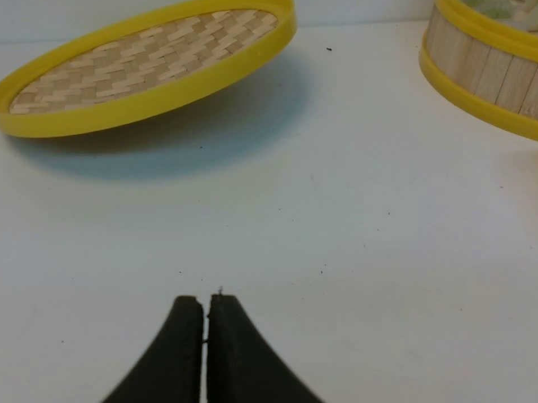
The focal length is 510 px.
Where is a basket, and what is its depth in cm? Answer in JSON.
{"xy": [486, 61], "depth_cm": 38.6}
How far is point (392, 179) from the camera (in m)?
0.361
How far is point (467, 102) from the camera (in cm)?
41.3
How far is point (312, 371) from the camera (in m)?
0.254
